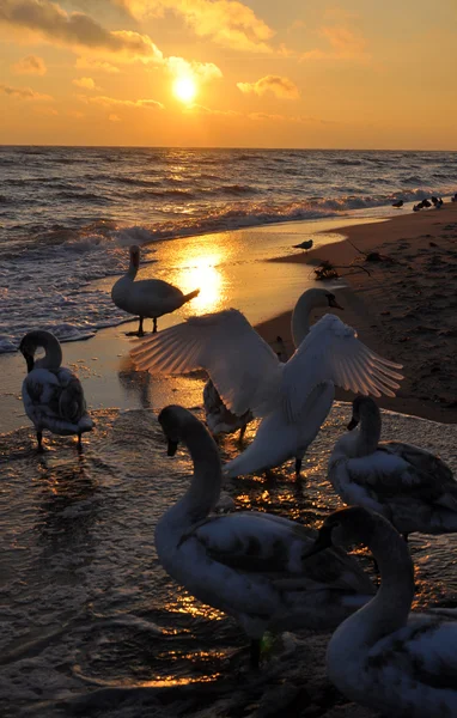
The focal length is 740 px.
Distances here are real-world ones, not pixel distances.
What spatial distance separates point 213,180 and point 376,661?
4520 centimetres

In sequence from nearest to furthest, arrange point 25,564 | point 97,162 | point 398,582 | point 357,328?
point 398,582 → point 25,564 → point 357,328 → point 97,162

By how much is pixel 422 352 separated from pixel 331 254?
9.56 meters

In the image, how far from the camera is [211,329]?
20.4ft

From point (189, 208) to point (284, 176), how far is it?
67.9 ft

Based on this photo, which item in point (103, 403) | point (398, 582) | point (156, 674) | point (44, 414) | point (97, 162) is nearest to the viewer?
point (398, 582)

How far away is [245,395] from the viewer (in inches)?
243

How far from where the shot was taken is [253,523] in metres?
4.11

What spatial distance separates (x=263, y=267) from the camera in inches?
667

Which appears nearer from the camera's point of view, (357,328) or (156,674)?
(156,674)

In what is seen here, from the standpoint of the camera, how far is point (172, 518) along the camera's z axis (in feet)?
14.1

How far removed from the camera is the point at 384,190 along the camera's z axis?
44.3 meters

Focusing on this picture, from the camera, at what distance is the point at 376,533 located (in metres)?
3.39

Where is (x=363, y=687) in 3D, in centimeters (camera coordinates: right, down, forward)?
(60, 146, 331)

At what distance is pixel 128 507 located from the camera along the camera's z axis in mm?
5863

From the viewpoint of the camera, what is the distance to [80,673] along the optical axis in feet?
13.0

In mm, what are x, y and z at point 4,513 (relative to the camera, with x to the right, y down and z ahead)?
(-1736, 1199, 5762)

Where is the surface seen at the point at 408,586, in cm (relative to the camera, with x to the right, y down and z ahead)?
(81, 102, 335)

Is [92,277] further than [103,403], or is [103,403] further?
[92,277]

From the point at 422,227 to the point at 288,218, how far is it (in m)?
7.98

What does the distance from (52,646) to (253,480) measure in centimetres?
272

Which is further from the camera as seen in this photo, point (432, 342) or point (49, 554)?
point (432, 342)

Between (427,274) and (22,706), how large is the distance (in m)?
11.9
